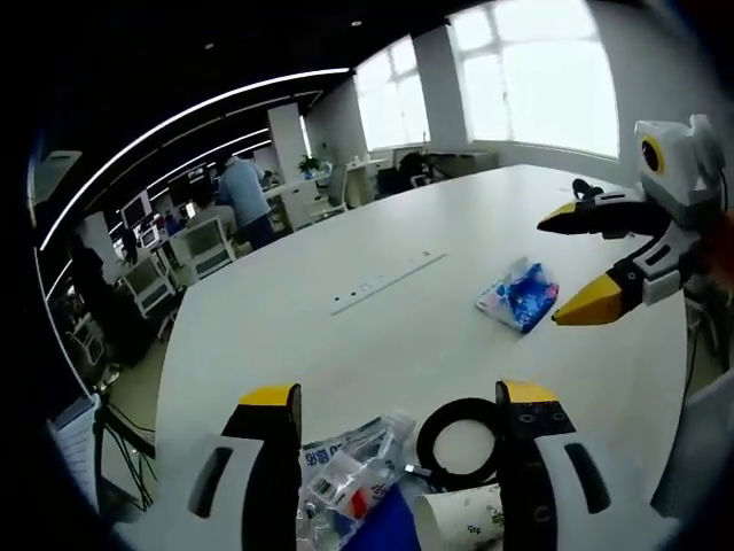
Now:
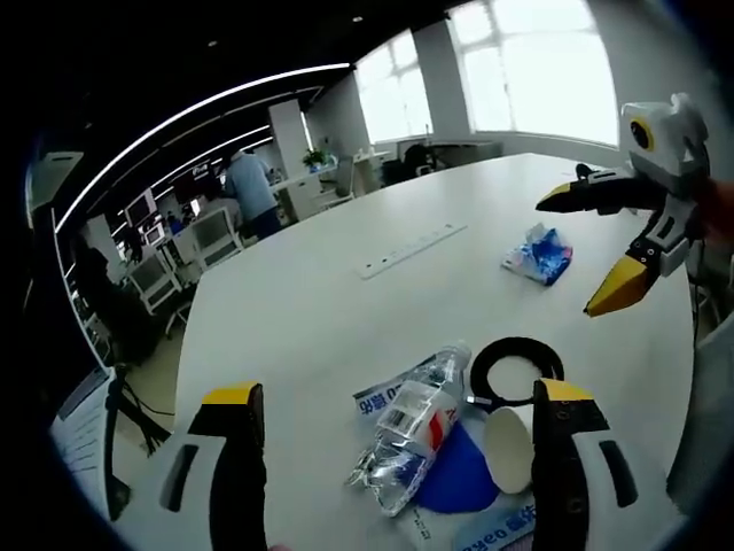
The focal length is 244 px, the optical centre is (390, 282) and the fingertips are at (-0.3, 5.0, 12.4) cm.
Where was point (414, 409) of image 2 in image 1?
[340, 481]
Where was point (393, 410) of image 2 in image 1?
[321, 478]
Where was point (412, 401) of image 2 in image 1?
[339, 473]
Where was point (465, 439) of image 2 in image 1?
[399, 503]
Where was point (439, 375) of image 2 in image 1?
[372, 448]
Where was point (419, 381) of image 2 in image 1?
[348, 454]
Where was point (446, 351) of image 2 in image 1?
[385, 422]
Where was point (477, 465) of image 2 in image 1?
[408, 528]
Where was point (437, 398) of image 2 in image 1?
[362, 474]
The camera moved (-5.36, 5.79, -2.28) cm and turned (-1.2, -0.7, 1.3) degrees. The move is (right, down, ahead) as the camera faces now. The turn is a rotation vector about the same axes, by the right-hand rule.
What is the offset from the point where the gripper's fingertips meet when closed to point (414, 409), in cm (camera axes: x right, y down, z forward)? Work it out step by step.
Match in image 1: (340, 481)
Lens distortion: too large to triangulate
Depth ~ 16.8 cm
Right of the camera ~ 1.9 cm
Down from the camera ~ 9.7 cm
From the fingertips = (right, down, depth) - fingertips = (1.9, 9.7, 16.8) - (-0.3, 5.0, 12.4) = (2.2, 4.7, 4.4) cm
Between the fingers? no
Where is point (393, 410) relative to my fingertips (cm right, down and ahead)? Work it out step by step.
Match in image 1: (321, 478)
Lens distortion: too large to triangulate
Depth ~ 17.2 cm
Right of the camera ~ 0.3 cm
Down from the camera ~ 10.0 cm
From the fingertips = (right, down, depth) - fingertips = (0.3, 10.0, 17.2) - (-0.3, 5.0, 12.4) = (0.6, 5.0, 4.8) cm
Between the fingers? no
